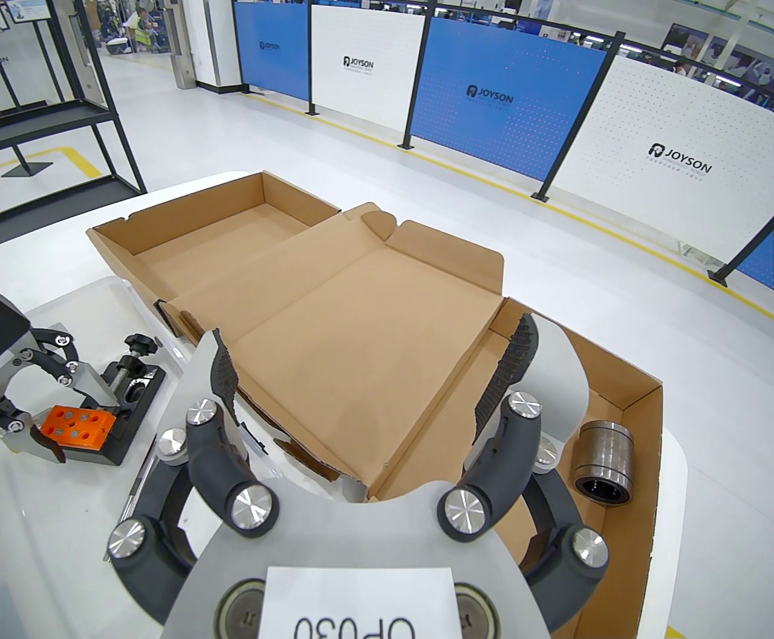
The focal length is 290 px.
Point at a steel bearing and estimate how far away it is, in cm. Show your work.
Position in the image: (606, 461)
Opposite edges: (601, 420), (601, 504)
Apparent size = 504 - 420 = 84 px
Real size ≈ 8.4 cm
Depth = focal length * real size / apparent size = 290 * 8.4 / 84 = 29.0 cm
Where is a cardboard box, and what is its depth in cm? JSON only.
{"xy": [423, 253], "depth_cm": 44.3}
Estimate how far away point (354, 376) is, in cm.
30.0
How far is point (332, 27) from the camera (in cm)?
265.5
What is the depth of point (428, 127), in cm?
263.9
